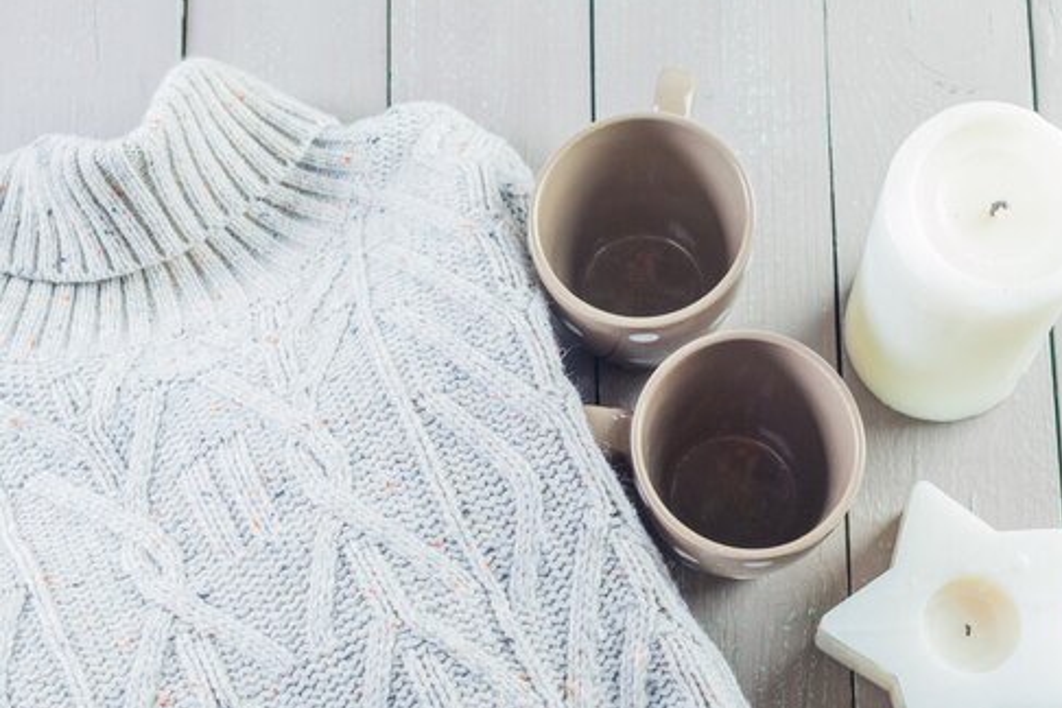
To pick up the beige ceramic mug at (643,228), how wide is it across? Round it. Don't use digits. eight centimetres
What gripper opening do I need for the mug rim at (720,545)? Round it. Don't use digits. eight centimetres
Tell me the distance between the beige ceramic mug at (643,228) and the mug rim at (720,545). Round it. Don't use digits. fourteen centimetres
